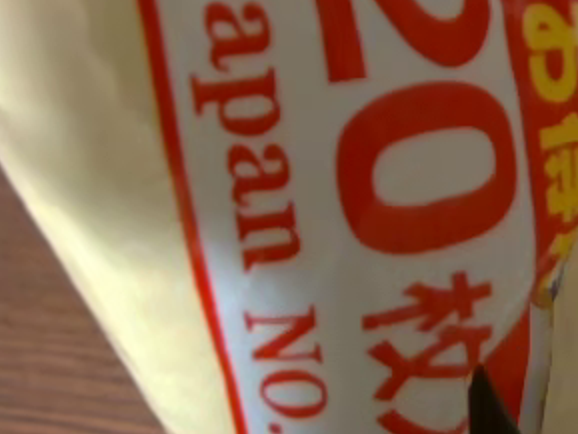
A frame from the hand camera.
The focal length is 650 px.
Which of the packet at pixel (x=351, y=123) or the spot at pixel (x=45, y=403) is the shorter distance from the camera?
The packet at pixel (x=351, y=123)
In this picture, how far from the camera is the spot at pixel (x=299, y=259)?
Roughly 6cm
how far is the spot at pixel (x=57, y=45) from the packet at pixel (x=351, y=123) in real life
Roughly 2cm
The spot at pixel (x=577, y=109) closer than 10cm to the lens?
Yes
